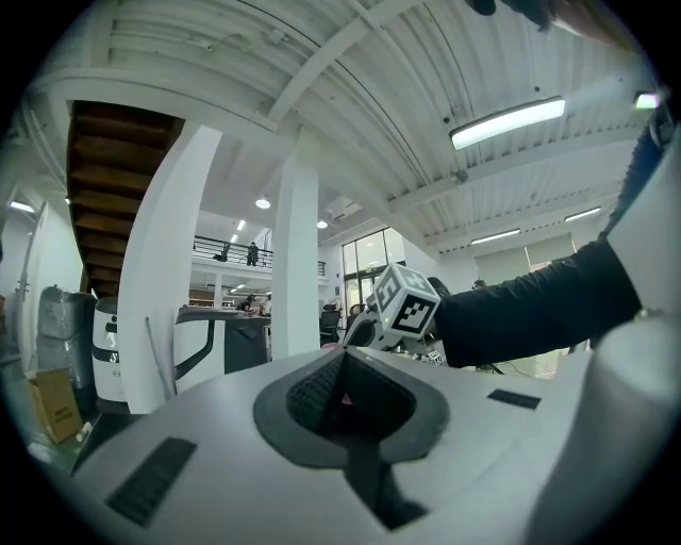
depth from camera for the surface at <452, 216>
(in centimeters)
About 277.8 cm from the camera.
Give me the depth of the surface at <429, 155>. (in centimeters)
Looks like 150.6 cm.
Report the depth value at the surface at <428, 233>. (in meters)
I'd say 3.576 m.
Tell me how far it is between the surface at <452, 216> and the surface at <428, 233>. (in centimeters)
About 83.5 cm.
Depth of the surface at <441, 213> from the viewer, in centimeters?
Roughly 270.1 cm.
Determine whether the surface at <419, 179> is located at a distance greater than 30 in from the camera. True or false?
true
